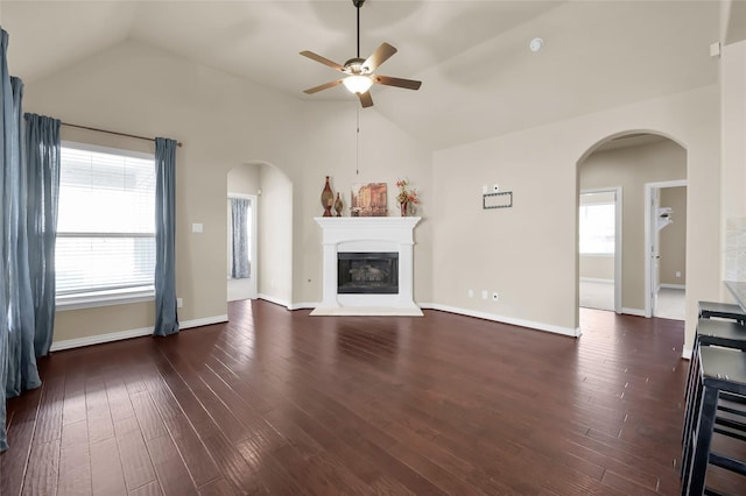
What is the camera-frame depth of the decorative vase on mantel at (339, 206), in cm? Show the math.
Edge pixels: (338, 192), (338, 216)
Physical span parallel to the image plane ≈ 41.4 cm
Span in the image = 216 − 192 = 24 px
Focal length ≈ 330 px
Distance = focal length × physical span ÷ span in the image = 330 × 41.4 ÷ 24 = 569.2 cm
